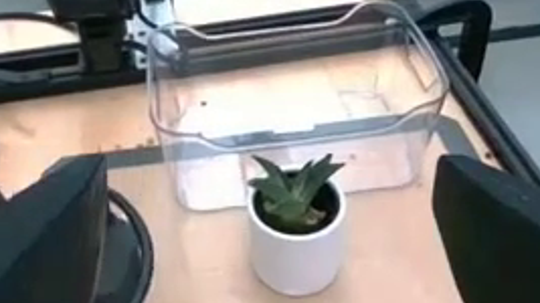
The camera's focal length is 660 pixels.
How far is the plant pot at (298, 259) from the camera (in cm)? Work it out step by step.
Physical span ~ 7.0 cm
Opposite edges: (252, 245), (345, 238)
Span in pixels = sqrt((345 - 252)**2 + (245 - 238)**2) = 93 px
Depth = focal length * physical span / span in pixels = 660 * 7.0 / 93 = 49.7 cm
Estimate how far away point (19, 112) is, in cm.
72.9
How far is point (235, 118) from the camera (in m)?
0.695
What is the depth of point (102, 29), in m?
0.710
